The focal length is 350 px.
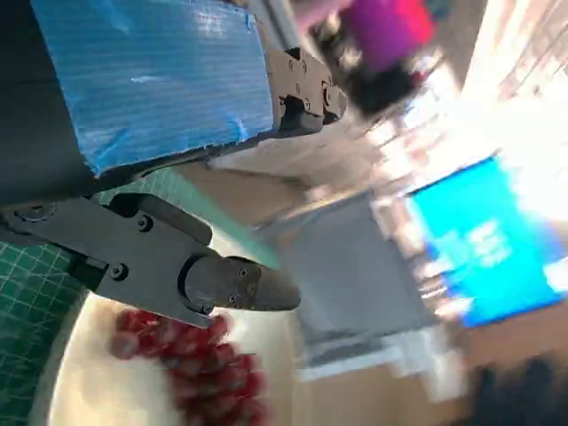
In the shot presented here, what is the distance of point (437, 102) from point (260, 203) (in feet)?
8.856

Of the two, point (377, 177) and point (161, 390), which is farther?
point (377, 177)

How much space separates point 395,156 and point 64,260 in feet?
13.394

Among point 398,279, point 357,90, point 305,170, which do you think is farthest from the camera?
point 305,170

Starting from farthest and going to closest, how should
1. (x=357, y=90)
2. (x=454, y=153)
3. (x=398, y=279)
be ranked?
(x=454, y=153) > (x=357, y=90) > (x=398, y=279)

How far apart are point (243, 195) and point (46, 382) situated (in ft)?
7.028

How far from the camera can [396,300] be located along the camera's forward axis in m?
1.074

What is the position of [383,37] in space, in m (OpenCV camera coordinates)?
(0.562, -0.988, 1.923)

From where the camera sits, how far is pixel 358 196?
1110 mm

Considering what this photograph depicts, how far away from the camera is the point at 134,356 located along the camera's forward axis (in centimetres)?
26.0

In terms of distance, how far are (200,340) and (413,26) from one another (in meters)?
2.119

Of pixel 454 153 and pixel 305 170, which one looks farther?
pixel 454 153

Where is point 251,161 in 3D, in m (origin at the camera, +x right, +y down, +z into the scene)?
(-0.205, -0.356, 2.292)

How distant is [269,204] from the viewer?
2607 millimetres

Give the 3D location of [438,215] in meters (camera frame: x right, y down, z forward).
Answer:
(1.015, 0.000, 2.256)

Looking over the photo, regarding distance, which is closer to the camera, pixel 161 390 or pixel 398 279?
pixel 161 390

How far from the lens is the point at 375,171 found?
4039 mm

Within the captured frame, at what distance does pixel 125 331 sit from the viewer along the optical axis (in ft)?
0.836

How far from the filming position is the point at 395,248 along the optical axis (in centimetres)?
107.2

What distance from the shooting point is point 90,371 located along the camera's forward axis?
0.758ft

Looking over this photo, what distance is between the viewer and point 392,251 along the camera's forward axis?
3.520 ft

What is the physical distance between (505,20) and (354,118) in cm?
297.3

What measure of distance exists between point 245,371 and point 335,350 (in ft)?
3.273
